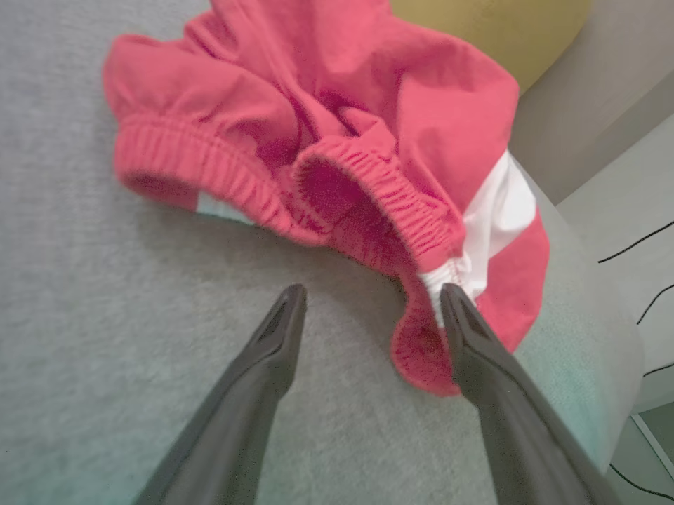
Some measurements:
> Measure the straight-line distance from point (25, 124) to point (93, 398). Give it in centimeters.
8.9
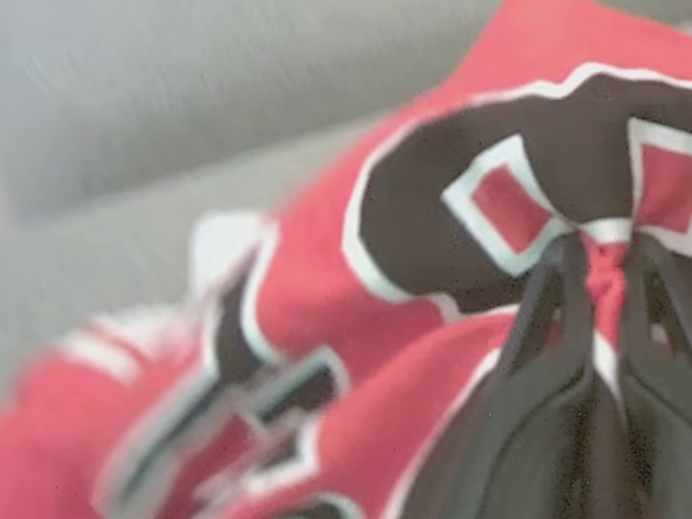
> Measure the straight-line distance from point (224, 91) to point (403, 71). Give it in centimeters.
10.7
